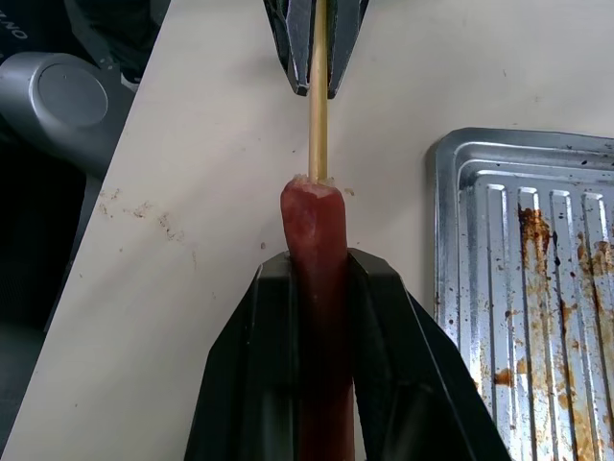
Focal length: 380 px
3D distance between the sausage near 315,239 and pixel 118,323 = 9.8 centimeters
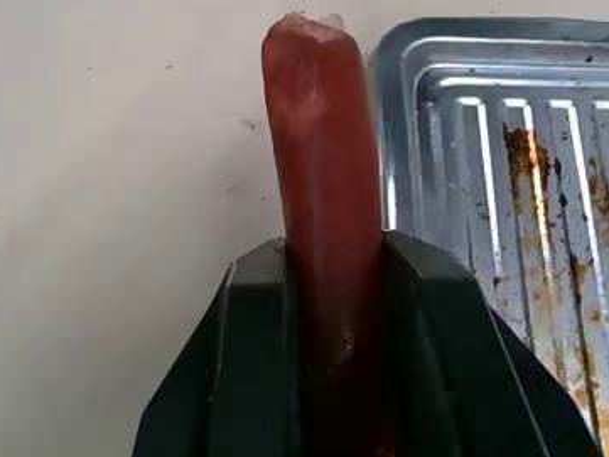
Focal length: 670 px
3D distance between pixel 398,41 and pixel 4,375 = 13.2 centimeters
